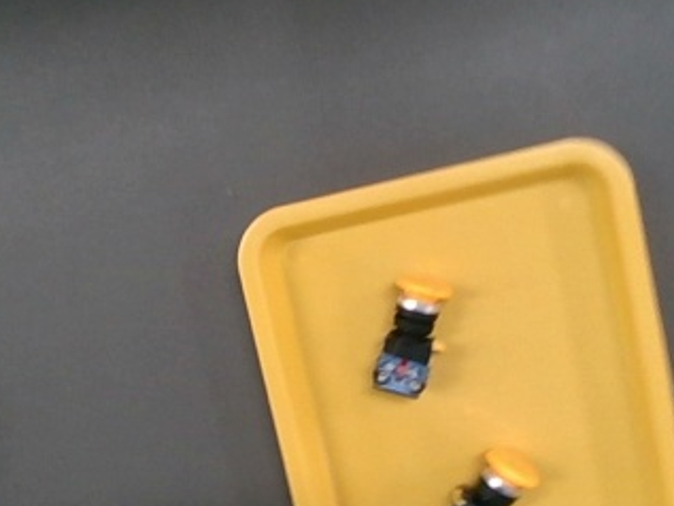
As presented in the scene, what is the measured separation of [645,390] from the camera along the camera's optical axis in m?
0.551

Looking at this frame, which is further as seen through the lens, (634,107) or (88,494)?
(88,494)

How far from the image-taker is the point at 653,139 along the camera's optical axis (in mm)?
556

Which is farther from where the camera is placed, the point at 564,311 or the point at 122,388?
the point at 122,388

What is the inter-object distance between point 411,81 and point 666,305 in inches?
9.07

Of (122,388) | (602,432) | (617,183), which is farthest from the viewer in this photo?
(122,388)

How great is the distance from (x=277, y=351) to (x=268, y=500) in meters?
0.125

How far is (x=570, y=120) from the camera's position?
0.563 m

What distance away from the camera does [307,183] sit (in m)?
0.588

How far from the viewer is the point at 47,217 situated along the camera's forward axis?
0.615m

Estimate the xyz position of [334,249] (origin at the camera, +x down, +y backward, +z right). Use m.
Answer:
(-0.001, -0.586, -0.002)

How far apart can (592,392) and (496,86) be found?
0.220 metres

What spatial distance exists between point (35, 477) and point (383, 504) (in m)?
0.275

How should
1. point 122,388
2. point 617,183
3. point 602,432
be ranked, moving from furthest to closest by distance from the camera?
point 122,388
point 602,432
point 617,183

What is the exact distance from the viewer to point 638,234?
537mm

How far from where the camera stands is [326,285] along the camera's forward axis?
0.588 metres

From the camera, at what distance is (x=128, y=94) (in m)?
0.601

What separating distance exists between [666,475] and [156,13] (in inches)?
18.69

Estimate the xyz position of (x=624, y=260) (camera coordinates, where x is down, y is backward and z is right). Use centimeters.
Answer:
(0.6, -54.1, 18.7)

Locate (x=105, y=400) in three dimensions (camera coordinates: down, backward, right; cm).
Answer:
(11.3, -61.9, -17.7)

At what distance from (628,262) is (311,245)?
8.39 inches

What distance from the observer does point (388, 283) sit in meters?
0.583
